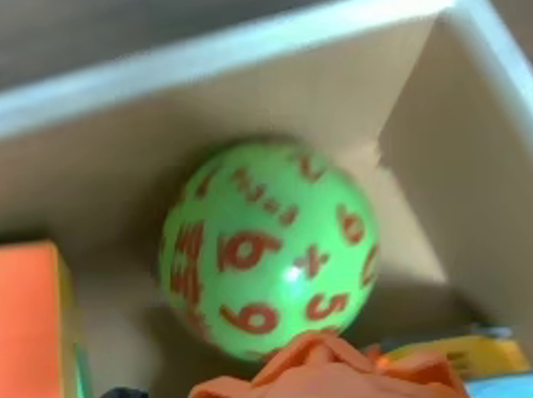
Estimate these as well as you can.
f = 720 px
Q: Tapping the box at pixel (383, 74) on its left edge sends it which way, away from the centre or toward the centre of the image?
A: away from the centre
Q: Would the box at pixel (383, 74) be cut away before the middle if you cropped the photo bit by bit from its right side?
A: yes
